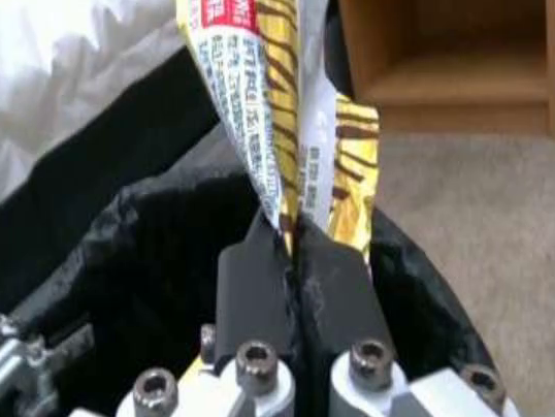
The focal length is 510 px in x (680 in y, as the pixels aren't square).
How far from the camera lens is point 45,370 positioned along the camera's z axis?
0.836ft

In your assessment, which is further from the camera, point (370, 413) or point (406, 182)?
point (406, 182)

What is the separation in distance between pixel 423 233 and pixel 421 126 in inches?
11.64

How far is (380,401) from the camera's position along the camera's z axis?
91 mm

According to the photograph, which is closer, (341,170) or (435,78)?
(341,170)

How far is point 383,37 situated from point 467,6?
21.6 centimetres

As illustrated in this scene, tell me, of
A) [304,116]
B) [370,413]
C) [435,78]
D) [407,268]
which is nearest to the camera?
[370,413]

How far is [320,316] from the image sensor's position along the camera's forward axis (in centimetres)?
10.6

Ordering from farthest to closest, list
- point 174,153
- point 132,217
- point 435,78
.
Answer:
point 435,78
point 174,153
point 132,217

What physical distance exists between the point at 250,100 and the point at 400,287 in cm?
14.5

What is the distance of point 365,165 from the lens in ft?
0.509

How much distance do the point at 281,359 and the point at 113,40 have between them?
2.262ft

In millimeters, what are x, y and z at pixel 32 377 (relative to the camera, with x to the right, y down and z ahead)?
(-126, 65, 247)

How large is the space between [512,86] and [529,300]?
0.396 m

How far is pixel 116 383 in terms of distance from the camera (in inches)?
11.79

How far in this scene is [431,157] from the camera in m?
1.025

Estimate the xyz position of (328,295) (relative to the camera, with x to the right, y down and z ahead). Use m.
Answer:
(0.011, 0.014, 0.111)

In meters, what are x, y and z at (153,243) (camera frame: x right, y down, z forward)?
(-0.072, 0.015, 0.287)

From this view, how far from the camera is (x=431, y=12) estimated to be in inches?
51.04

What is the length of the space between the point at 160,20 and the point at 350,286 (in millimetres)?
726

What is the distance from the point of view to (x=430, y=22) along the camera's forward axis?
130.8 cm

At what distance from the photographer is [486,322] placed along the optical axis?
684 mm

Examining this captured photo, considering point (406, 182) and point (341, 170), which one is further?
point (406, 182)
